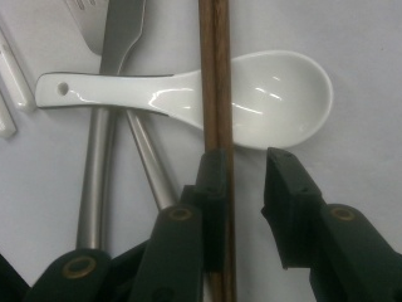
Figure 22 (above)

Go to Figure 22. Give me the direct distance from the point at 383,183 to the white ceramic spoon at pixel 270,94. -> 0.068 meters.
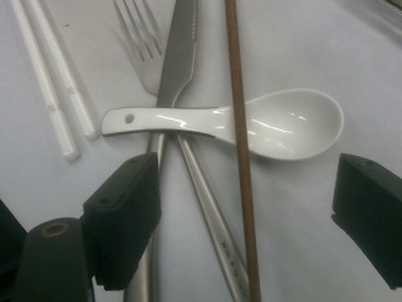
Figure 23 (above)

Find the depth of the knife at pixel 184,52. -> 0.168 meters.
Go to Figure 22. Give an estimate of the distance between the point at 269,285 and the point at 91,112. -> 0.121 meters.
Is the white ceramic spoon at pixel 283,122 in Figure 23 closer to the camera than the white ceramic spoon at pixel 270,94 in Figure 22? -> Nope.
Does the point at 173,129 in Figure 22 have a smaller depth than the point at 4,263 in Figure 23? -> Yep.
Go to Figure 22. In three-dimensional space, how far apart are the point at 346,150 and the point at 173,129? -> 0.083 meters.
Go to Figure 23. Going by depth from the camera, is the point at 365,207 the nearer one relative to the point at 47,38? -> Yep.
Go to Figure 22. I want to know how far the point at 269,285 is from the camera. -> 0.127 meters.
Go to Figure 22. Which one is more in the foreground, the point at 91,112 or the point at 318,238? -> The point at 318,238.
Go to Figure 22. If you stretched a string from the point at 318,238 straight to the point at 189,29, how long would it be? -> 0.112 meters.
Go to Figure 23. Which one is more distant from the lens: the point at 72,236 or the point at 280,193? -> The point at 280,193.
